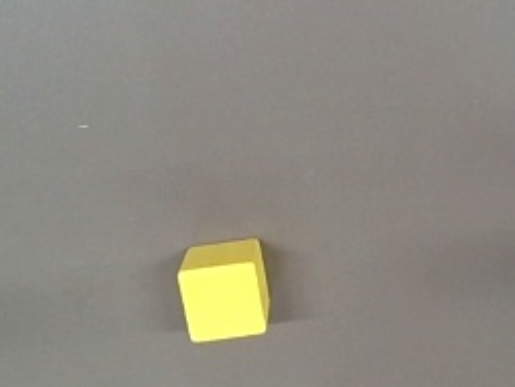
Question: In the real world, how wide is the yellow block?
Answer: About 0.054m

